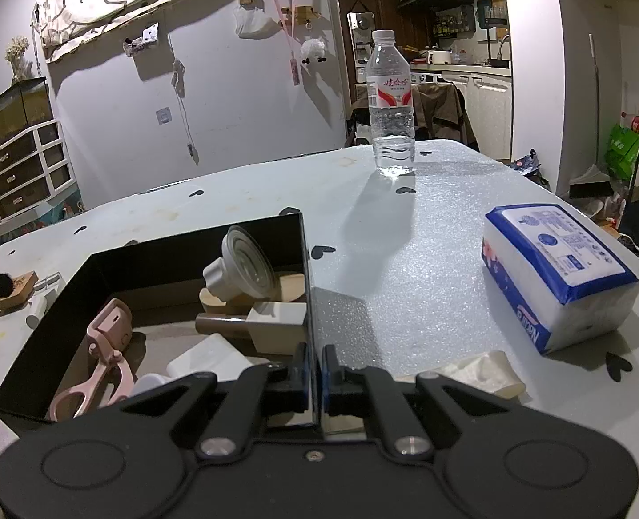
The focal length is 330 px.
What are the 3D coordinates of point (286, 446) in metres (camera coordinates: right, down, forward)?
(-0.006, 0.035, 0.055)

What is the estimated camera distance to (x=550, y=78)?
113.3cm

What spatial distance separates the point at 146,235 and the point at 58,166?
3.240 ft

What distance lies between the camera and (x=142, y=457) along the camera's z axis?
46mm

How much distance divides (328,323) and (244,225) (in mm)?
96

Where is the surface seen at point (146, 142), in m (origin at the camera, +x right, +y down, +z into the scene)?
(-0.659, -0.450, 1.083)

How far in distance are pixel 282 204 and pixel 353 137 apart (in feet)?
2.700

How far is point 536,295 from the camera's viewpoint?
0.596 ft

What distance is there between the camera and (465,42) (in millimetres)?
2324

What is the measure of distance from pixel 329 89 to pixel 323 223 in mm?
914

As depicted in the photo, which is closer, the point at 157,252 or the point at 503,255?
the point at 503,255

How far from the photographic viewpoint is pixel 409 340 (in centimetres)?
21.4

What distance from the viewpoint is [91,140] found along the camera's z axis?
3.362 feet

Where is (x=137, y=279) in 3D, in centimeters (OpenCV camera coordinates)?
(-16.1, 1.7, 26.2)

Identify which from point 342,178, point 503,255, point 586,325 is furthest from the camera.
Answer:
point 342,178

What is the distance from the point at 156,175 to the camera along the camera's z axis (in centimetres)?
115.1

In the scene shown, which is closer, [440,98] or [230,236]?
[230,236]

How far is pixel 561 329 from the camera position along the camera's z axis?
16.3cm

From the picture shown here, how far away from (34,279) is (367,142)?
105.1 centimetres

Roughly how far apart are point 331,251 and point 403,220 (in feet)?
0.315

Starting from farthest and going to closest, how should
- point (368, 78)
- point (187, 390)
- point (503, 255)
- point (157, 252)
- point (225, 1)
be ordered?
point (225, 1)
point (368, 78)
point (157, 252)
point (503, 255)
point (187, 390)

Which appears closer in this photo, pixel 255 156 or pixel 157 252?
pixel 157 252

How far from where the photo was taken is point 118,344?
21.6 cm
